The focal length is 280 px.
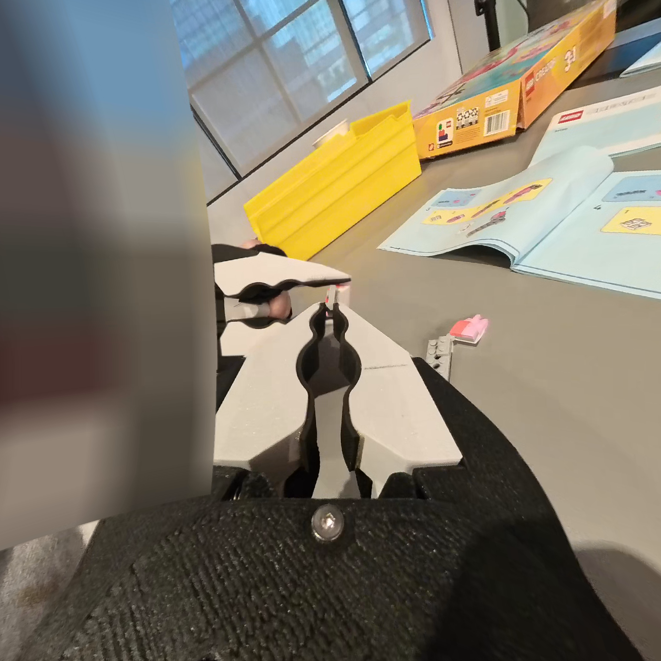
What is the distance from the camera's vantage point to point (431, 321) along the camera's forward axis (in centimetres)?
22.9

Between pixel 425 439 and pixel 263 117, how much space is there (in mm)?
3201

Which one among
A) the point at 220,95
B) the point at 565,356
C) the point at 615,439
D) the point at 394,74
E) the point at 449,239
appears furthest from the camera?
the point at 394,74

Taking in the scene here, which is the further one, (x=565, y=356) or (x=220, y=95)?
(x=220, y=95)

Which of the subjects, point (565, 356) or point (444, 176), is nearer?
point (565, 356)

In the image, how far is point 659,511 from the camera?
0.10 meters

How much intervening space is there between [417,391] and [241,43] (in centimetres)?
330.2

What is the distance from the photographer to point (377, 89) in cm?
265.8

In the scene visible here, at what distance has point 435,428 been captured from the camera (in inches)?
2.81

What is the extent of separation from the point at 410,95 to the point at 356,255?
3.37 meters

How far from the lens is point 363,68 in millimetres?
2606

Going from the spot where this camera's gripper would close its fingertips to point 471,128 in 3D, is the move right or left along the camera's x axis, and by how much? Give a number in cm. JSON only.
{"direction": "right", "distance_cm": 20.4}

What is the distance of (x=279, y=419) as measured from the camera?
2.91 inches

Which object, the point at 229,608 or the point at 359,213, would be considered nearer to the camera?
the point at 229,608

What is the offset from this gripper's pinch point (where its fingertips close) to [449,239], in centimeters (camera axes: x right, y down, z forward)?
(12.4, -8.2, 13.6)

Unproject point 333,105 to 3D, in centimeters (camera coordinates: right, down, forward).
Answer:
(2.5, -215.7, 265.5)

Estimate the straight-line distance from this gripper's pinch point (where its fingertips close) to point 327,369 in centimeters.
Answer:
11.4

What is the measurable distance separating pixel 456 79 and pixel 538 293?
3.84 meters

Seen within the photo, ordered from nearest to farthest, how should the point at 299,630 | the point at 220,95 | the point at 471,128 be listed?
the point at 299,630, the point at 471,128, the point at 220,95

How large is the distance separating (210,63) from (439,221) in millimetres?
3013

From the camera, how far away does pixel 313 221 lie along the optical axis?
0.43 m

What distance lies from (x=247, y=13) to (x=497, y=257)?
3.25 metres

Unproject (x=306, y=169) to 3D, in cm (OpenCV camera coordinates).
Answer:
(-4.9, -32.7, 56.5)

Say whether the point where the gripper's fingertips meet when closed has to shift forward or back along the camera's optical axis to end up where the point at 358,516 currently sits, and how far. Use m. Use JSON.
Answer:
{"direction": "back", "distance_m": 0.102}

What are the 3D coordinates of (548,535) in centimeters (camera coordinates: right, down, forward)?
(4.1, 3.8, 5.2)

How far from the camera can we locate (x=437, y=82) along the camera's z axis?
2804 millimetres

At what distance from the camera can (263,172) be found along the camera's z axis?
8.686 ft
